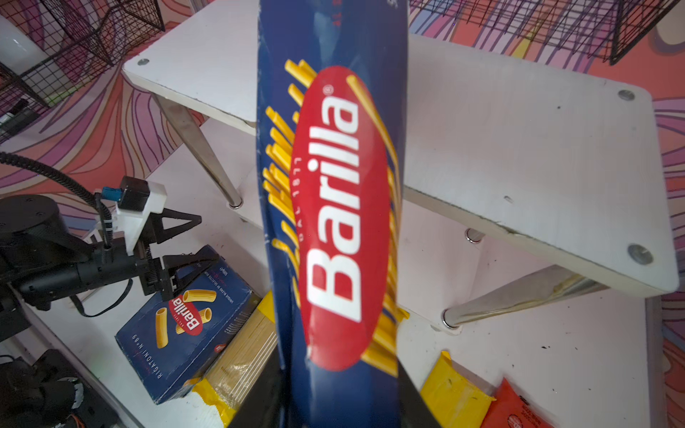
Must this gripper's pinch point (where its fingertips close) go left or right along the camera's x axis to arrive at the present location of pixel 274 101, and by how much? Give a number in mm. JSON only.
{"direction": "left", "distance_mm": 17}

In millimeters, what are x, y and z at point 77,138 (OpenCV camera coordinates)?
(-566, -159, 539)

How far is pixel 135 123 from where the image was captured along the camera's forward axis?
623mm

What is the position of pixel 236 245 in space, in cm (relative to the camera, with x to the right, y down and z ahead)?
(-20.9, 6.8, 54.2)

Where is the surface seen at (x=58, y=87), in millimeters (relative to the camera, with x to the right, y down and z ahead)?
(-422, -185, 374)

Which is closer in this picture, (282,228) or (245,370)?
(282,228)

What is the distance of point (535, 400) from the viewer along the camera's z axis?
1.303ft

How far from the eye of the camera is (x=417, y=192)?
0.595 feet

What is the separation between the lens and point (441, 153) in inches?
7.71

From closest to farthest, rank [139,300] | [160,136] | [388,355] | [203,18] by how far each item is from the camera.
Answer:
[388,355]
[203,18]
[139,300]
[160,136]

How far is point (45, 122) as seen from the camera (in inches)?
19.23

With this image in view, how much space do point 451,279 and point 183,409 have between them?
0.510m

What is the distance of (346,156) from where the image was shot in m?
0.068

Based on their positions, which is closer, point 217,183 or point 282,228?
point 282,228

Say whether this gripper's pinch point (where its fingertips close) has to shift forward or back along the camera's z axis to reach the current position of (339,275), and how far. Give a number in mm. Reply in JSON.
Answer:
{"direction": "back", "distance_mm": 33}

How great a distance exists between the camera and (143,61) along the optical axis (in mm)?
273

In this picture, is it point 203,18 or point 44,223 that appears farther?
point 203,18

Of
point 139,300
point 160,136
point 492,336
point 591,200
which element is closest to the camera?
point 591,200

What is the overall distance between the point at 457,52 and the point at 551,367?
51.0 centimetres

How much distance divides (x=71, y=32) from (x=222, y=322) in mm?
585

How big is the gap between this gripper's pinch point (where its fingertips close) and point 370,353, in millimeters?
41

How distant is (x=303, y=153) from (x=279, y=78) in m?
0.029

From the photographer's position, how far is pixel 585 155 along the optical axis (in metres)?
0.190

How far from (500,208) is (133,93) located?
792mm

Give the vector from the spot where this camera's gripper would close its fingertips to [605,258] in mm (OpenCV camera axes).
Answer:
(176, -24, 57)

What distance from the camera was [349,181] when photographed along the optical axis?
2.62 inches

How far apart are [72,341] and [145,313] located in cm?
19.7
